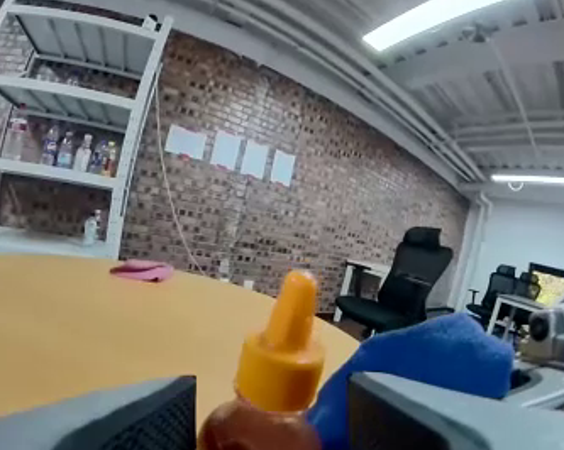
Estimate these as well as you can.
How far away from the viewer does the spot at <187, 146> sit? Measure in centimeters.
194.0 cm.
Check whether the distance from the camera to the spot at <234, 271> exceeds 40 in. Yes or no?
Yes.
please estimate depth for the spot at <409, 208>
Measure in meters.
3.603 m.
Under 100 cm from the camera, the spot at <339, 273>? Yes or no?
No.
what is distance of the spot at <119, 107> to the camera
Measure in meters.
1.163 m.
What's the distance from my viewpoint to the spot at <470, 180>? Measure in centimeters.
420.9 cm.
